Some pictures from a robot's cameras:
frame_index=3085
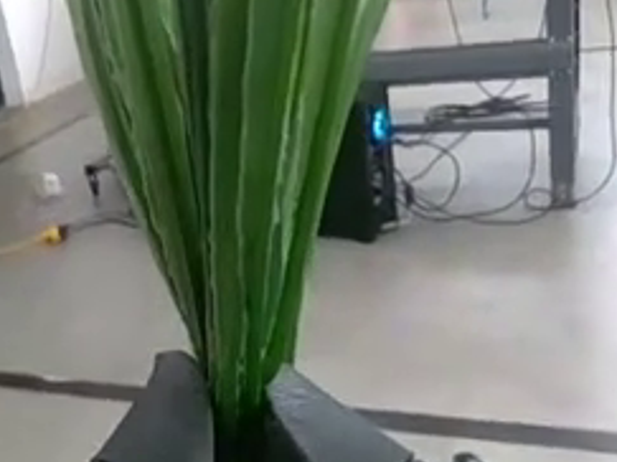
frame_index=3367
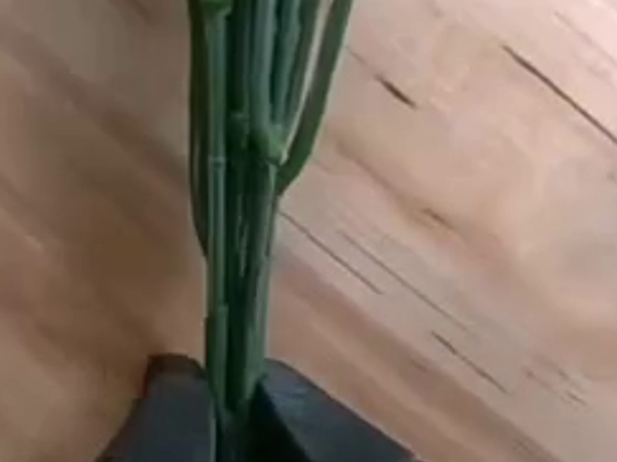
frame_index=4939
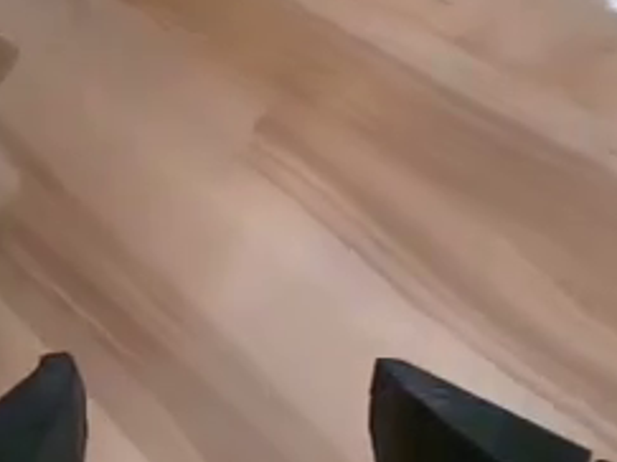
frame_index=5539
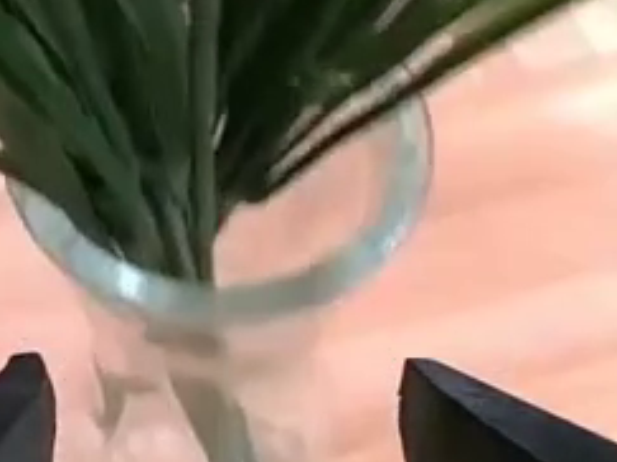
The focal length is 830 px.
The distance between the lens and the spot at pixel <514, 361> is 0.24m.
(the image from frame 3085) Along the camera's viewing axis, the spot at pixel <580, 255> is 2.54m out.
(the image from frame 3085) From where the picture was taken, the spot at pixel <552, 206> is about 2.87m away.
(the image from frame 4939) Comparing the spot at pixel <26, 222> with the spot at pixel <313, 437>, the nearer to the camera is the spot at pixel <313, 437>.
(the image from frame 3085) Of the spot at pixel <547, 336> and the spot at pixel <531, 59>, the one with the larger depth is the spot at pixel <531, 59>.
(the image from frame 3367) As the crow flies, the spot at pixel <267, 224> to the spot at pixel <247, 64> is 0.02m.
